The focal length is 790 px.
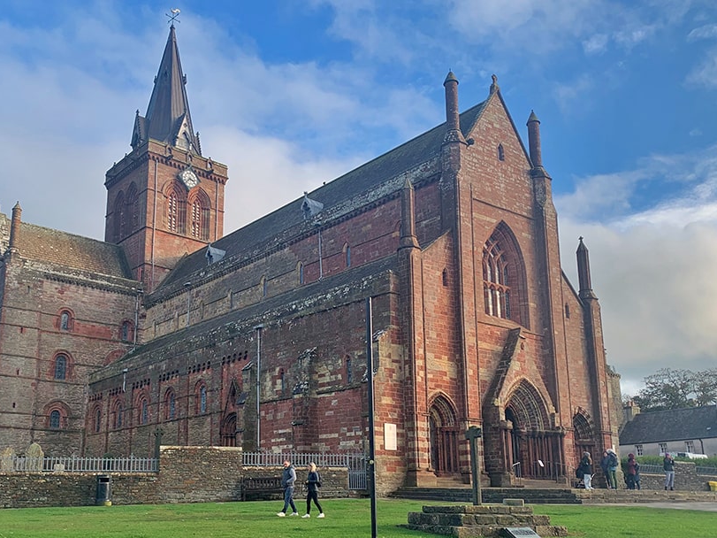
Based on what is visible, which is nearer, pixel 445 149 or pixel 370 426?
pixel 370 426

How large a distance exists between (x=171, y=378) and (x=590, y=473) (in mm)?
21409

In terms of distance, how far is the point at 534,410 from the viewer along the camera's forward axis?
1283 inches

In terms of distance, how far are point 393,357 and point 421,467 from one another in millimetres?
4012

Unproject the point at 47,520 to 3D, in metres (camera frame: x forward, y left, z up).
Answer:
(16.48, 6.61, -5.35)

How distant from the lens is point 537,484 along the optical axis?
30638 millimetres

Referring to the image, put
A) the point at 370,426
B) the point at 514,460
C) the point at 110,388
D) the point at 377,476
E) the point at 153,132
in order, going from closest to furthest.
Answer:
the point at 370,426
the point at 377,476
the point at 514,460
the point at 110,388
the point at 153,132

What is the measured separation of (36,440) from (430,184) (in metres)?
29.1

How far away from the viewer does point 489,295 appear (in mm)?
33858

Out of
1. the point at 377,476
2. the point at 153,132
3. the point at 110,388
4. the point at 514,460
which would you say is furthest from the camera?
the point at 153,132

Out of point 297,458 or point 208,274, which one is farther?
point 208,274

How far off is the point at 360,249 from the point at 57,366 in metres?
24.0

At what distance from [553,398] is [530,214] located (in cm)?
839

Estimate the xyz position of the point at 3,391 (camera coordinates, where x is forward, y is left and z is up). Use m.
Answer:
(45.98, 21.13, -7.28)

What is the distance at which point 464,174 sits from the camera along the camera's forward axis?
33300 millimetres

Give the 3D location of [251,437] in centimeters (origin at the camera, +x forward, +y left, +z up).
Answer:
(3291, 448, -705)

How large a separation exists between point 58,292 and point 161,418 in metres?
14.4

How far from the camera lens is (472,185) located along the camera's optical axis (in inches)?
1327

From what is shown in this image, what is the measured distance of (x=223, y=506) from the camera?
21294 mm

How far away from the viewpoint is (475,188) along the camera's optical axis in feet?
111

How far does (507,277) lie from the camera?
35.1 m

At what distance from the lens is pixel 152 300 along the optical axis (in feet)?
172

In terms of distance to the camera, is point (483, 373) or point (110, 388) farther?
point (110, 388)
